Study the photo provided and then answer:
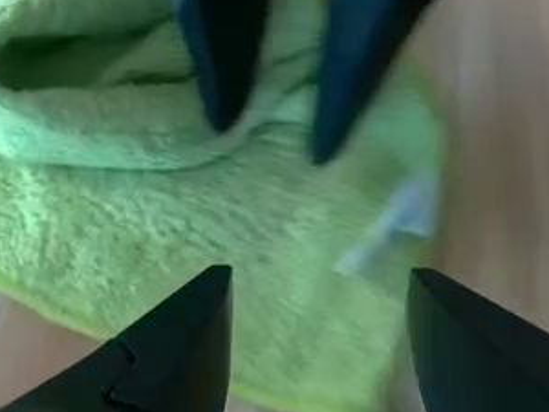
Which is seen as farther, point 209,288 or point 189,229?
point 189,229

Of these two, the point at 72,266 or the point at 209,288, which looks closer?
the point at 209,288

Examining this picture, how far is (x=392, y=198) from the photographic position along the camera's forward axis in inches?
6.67

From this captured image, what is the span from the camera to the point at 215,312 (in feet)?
0.276

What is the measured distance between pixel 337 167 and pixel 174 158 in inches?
1.93

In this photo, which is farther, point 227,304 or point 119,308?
point 119,308

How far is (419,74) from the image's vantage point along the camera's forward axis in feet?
0.625

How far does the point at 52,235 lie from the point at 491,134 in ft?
0.441

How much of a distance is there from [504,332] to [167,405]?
0.147 ft

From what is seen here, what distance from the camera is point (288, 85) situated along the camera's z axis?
182 millimetres

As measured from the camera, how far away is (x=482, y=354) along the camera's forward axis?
0.077 metres

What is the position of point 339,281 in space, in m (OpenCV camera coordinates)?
(0.017, 0.020, 0.159)

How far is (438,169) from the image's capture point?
0.565ft

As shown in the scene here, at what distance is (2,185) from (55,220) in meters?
0.024

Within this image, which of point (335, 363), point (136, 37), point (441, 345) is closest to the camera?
point (441, 345)

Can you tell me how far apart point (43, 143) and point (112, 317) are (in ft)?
0.192

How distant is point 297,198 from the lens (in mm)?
173

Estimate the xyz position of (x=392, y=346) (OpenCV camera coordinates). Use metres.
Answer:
(0.029, 0.035, 0.149)

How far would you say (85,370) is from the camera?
2.58 inches

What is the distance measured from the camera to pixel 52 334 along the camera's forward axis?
0.531 feet

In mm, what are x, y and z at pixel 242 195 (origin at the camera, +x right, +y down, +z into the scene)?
(-10, -3, 176)

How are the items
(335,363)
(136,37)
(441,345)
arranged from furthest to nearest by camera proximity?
(136,37)
(335,363)
(441,345)

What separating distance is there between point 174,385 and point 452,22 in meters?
0.176
